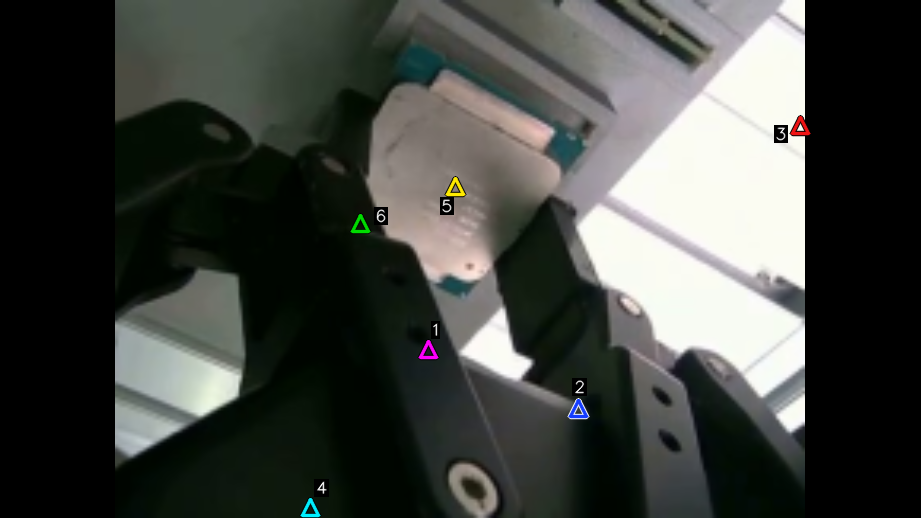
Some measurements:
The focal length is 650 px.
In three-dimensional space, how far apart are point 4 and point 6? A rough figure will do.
5 centimetres
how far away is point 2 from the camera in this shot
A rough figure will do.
10 centimetres
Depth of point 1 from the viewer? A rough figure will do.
8 centimetres
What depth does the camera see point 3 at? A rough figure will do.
18 centimetres
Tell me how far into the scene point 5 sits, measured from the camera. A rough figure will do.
15 centimetres
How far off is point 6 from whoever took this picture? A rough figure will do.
10 centimetres
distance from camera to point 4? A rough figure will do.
6 centimetres
